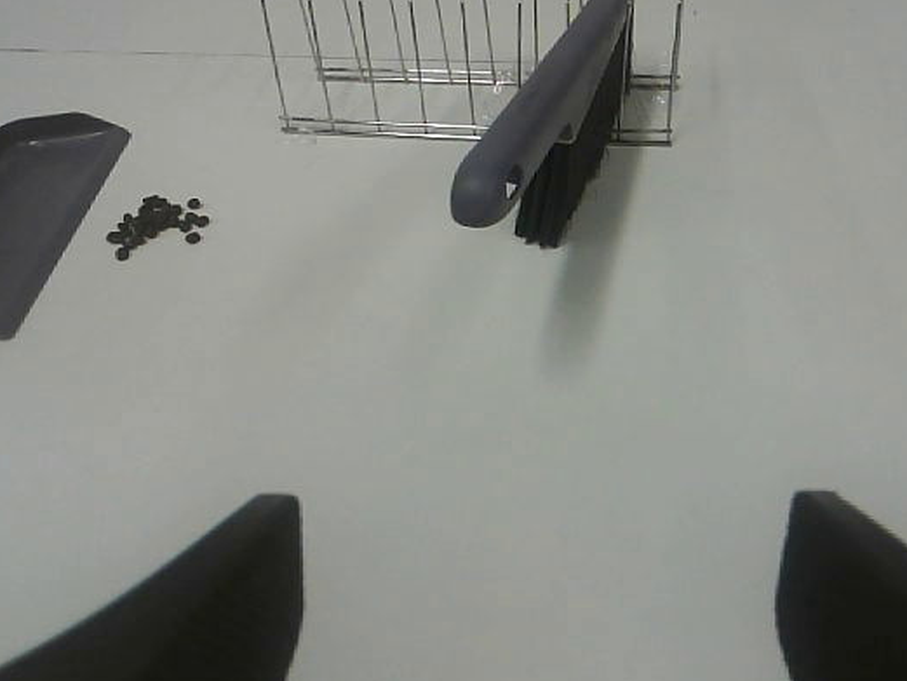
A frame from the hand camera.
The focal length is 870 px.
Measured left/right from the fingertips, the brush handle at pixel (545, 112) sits 0.01 m to the right.
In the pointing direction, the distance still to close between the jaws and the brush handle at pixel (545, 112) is 0.37 m.
